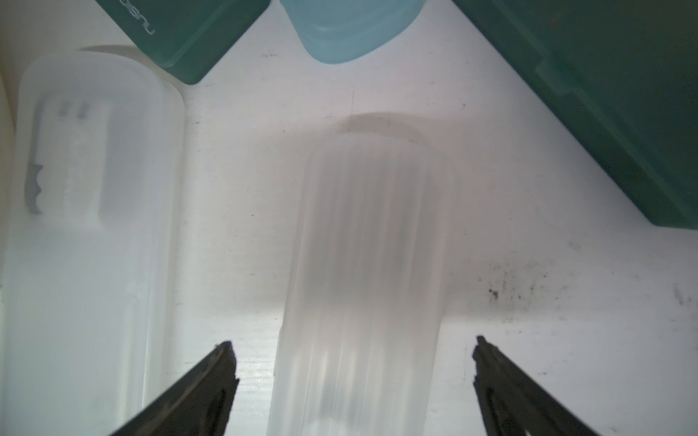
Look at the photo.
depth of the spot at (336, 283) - 0.134 m
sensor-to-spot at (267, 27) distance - 0.133 m
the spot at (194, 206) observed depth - 0.134 m
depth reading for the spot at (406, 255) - 0.133 m
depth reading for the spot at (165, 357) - 0.135 m
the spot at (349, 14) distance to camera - 0.117 m
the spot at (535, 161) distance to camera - 0.131 m
